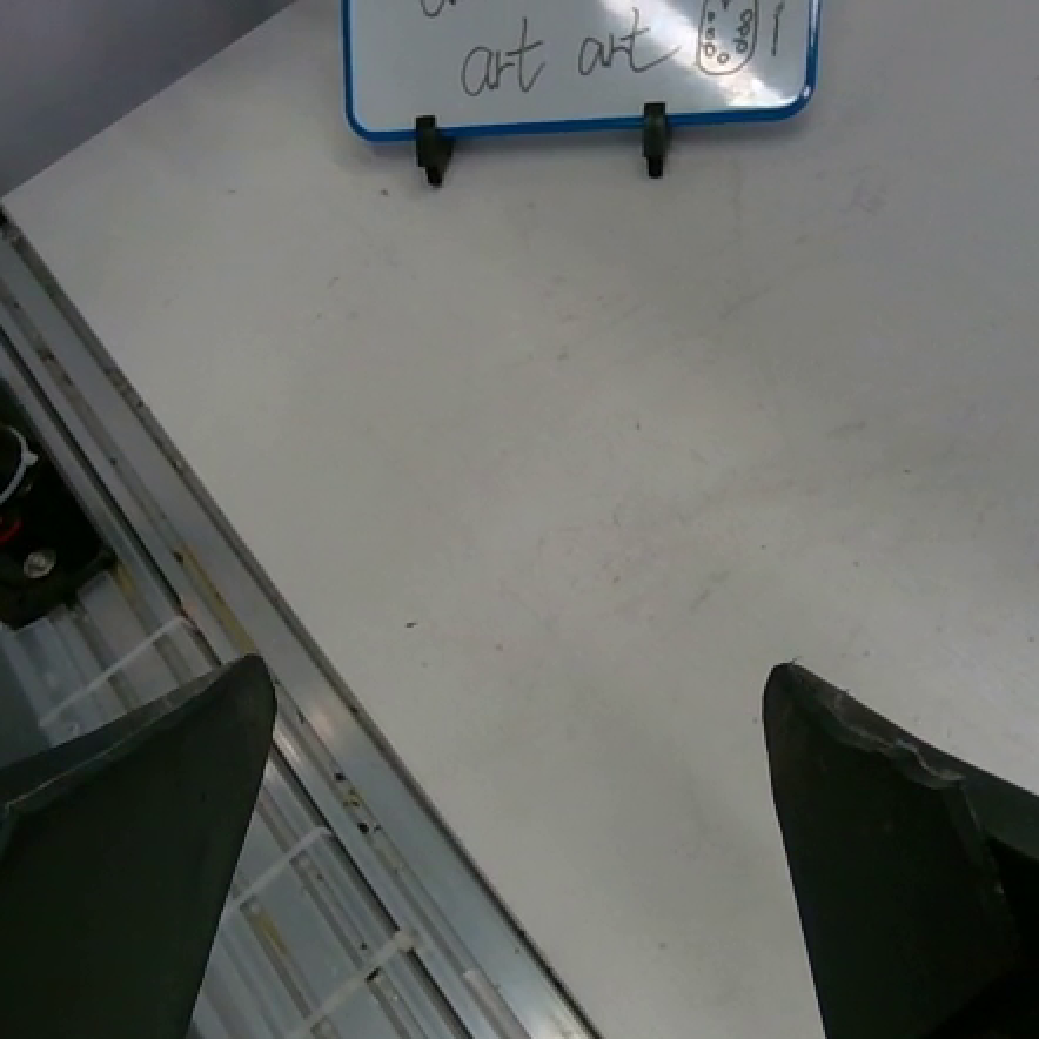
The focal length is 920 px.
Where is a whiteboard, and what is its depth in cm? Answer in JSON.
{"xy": [485, 64], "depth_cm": 57.2}
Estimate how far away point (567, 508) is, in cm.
47.5
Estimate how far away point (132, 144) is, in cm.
69.8
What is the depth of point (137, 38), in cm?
72.5
